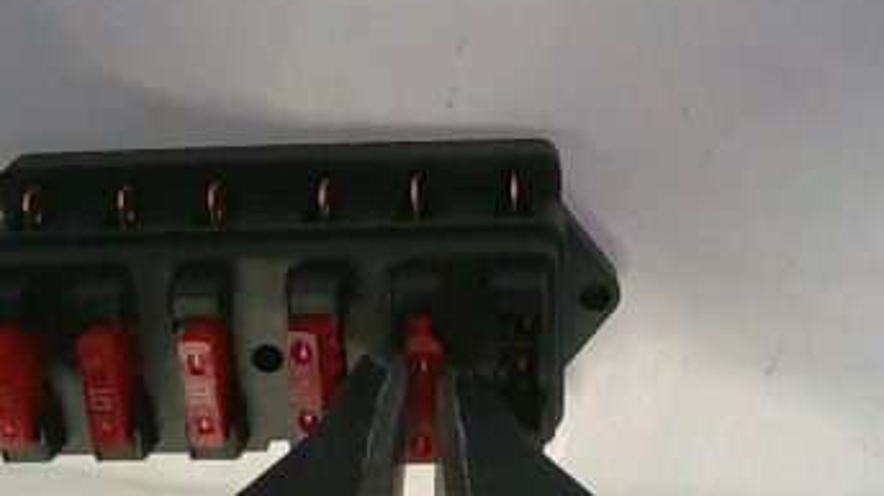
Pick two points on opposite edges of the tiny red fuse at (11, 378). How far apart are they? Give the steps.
Actual size ~ 1.9 cm
Edge pixels: (7, 327), (19, 452)
Apparent size = sqrt((19 - 7)**2 + (452 - 327)**2) = 126 px
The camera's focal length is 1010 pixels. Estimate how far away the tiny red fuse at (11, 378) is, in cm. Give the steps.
Distance from the camera = focal length * actual size / apparent size = 1010 * 1.9 / 126 = 15.2 cm
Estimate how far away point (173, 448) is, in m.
0.16
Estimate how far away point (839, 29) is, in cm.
16.1
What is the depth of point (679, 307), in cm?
18.2
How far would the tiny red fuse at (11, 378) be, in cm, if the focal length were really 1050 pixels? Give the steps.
Distance from the camera = focal length * actual size / apparent size = 1050 * 1.9 / 126 = 15.8 cm
